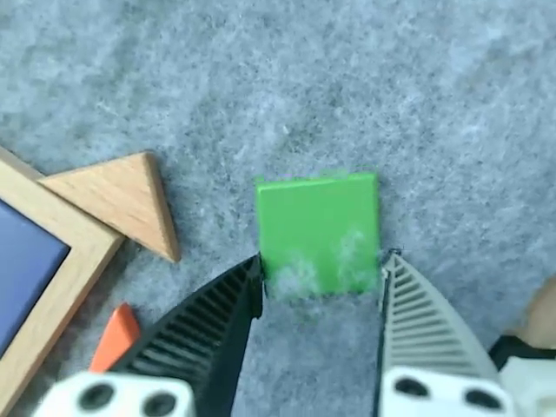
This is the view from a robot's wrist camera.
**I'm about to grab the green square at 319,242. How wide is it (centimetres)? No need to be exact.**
4

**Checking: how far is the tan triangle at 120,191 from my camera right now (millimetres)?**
111

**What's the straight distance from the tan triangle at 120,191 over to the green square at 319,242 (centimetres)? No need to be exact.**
6

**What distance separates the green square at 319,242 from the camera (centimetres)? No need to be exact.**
12

